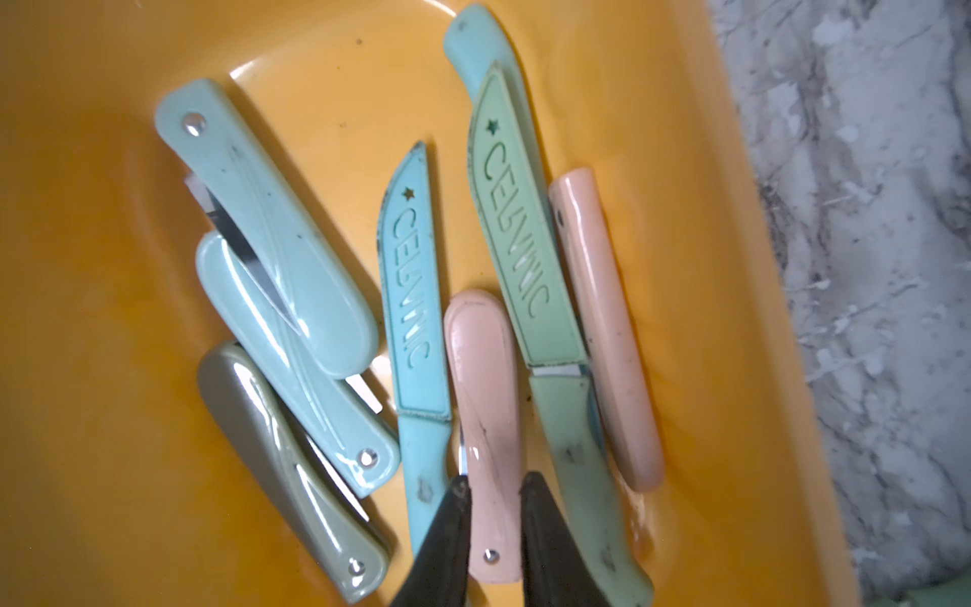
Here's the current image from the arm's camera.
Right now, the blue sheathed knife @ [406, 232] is 77 mm from the gripper tips.
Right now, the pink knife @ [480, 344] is 40 mm from the gripper tips.
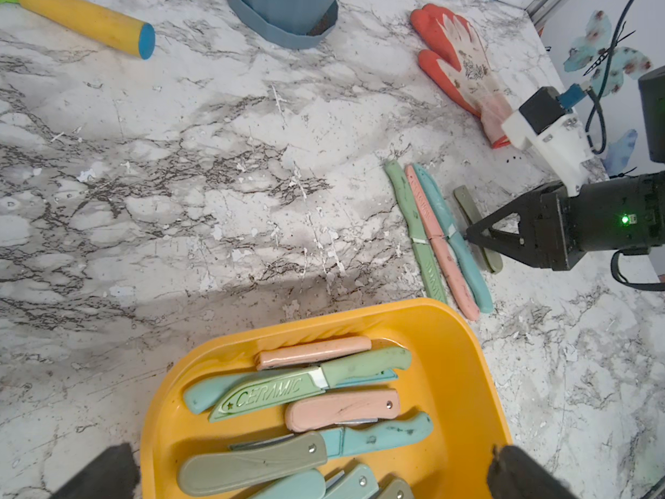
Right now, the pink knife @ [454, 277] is 325 mm from the gripper tips.
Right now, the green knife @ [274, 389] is 169 mm from the gripper tips.
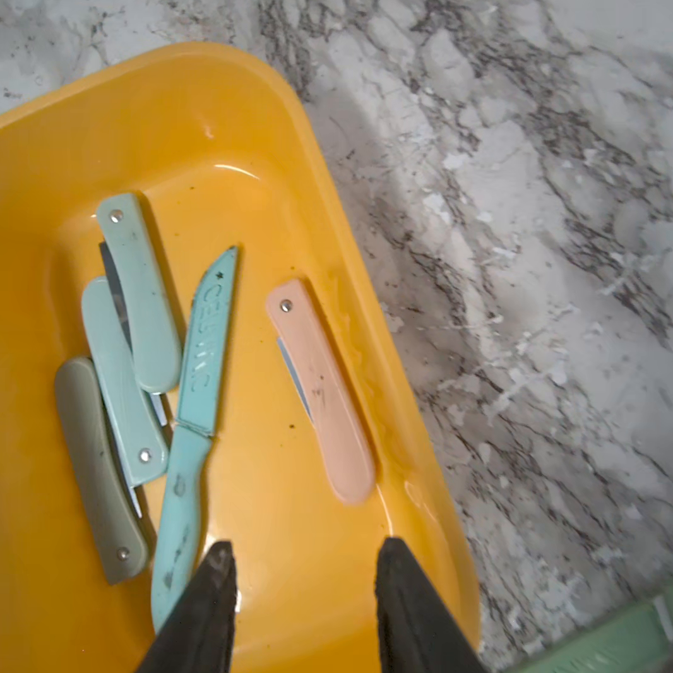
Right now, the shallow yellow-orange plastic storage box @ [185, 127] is 183 mm from the gripper tips.
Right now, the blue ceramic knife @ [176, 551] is 116 mm from the gripper tips.
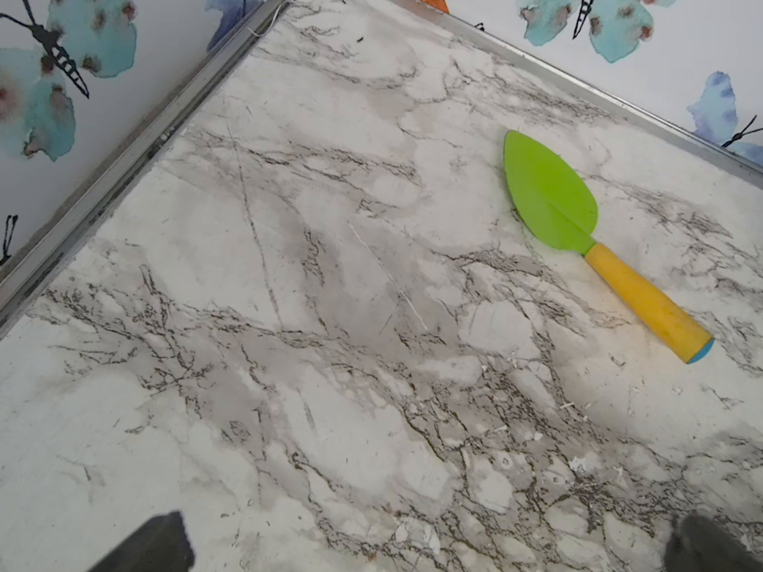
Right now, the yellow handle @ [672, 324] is 303 mm from the gripper tips.
